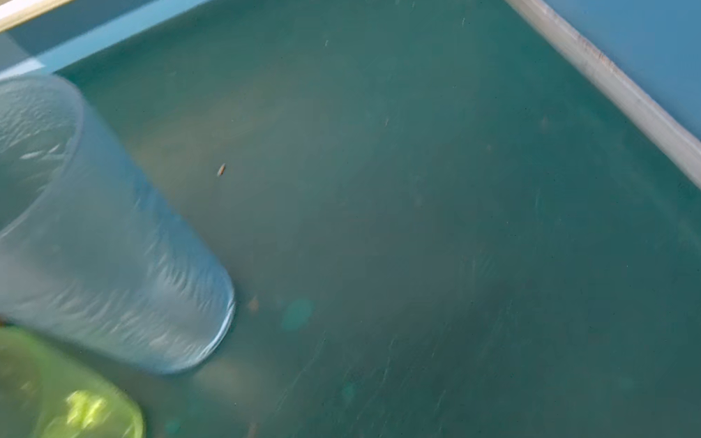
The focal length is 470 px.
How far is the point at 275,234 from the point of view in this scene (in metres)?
0.307

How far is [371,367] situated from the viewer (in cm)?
24.8

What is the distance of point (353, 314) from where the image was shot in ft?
0.874

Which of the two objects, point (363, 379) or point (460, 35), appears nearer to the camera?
point (363, 379)

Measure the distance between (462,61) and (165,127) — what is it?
234 millimetres

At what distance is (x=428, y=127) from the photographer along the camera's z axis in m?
0.328

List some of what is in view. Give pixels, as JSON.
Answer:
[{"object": "pale blue glass", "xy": [43, 231]}, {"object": "short green glass", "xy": [23, 426]}]

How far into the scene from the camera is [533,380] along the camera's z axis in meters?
0.226

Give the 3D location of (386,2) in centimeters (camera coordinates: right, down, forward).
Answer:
(3.3, -17.0, 41.0)

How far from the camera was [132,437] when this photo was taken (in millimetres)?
251

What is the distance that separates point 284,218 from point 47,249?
157mm

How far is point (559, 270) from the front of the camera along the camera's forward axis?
0.253 metres

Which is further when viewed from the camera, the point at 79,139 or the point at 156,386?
the point at 156,386

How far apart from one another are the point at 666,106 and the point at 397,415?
0.859 ft

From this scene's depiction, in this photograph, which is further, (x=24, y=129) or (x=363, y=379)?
(x=363, y=379)

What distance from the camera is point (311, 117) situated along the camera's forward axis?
0.358 metres

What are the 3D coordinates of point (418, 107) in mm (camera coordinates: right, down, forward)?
(50, -74, 340)

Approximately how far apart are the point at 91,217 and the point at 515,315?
0.201m
